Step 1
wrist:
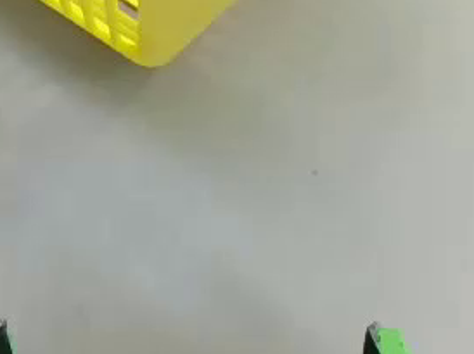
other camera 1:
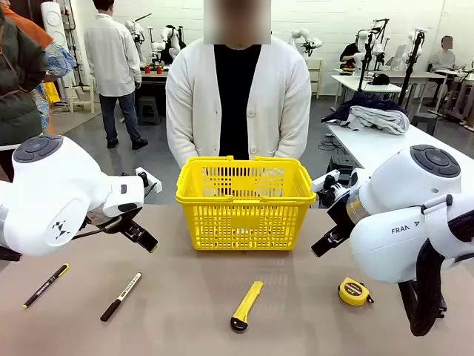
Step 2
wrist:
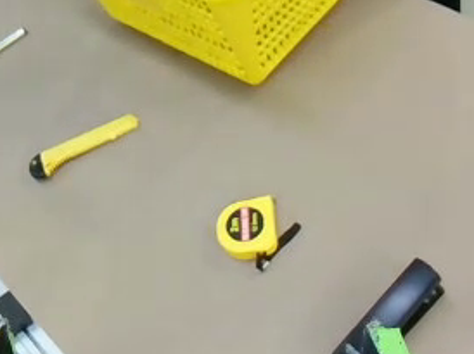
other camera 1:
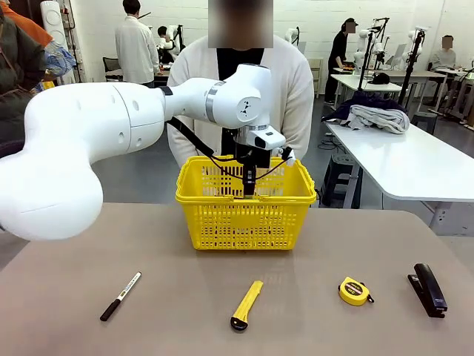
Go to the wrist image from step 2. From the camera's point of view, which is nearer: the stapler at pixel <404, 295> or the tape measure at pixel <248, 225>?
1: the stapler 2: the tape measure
1: the stapler
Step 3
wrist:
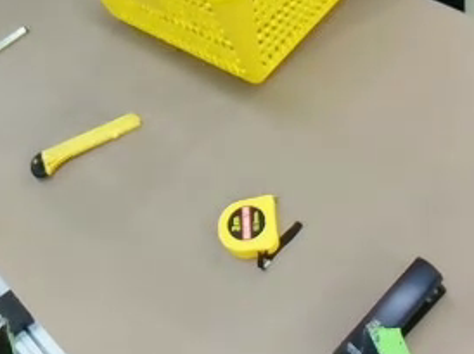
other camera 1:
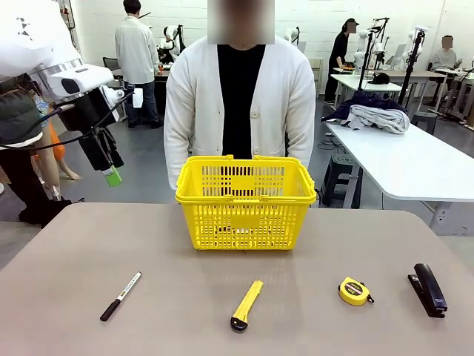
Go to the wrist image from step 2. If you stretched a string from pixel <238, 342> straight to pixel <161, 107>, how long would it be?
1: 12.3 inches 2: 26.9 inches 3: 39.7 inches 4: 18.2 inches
1: 12.3 inches
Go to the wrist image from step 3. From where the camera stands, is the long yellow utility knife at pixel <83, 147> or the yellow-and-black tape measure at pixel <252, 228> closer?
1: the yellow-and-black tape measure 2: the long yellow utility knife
1: the yellow-and-black tape measure
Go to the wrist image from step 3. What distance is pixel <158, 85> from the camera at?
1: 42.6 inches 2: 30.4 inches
2: 30.4 inches
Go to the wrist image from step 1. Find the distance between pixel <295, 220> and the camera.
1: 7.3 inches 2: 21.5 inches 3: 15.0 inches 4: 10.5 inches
4: 10.5 inches
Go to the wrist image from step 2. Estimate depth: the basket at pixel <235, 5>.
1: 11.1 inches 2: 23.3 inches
2: 23.3 inches
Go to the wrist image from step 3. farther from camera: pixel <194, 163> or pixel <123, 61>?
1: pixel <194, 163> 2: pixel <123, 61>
2: pixel <123, 61>
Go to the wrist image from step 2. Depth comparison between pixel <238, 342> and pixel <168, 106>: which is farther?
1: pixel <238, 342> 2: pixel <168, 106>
2: pixel <168, 106>
